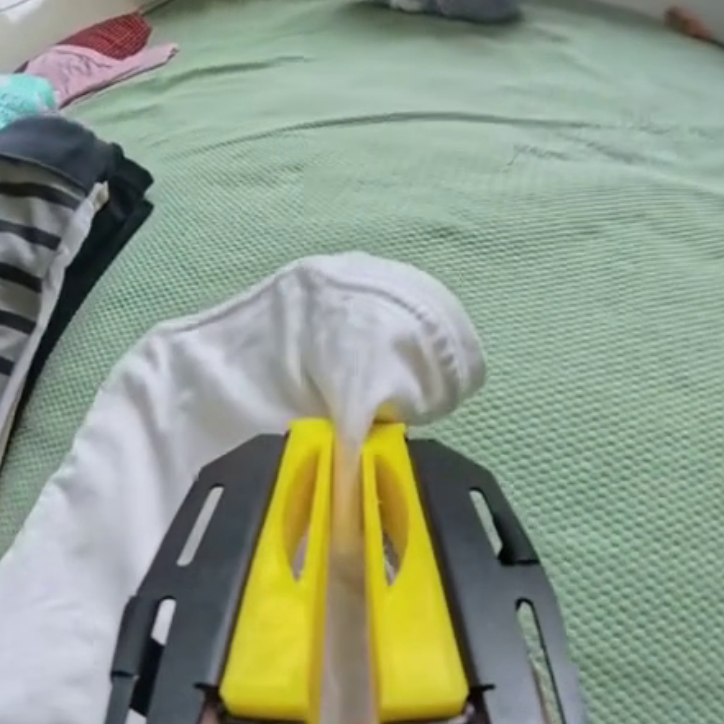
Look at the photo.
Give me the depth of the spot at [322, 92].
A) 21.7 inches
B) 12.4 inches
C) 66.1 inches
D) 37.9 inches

A

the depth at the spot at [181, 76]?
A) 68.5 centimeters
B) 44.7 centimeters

A

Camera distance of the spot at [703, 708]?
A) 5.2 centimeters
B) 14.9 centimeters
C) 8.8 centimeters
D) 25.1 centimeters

B

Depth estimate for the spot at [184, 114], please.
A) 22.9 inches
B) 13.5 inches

A

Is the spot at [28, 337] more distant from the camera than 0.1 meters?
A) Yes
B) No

A

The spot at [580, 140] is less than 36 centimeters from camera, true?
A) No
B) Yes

A

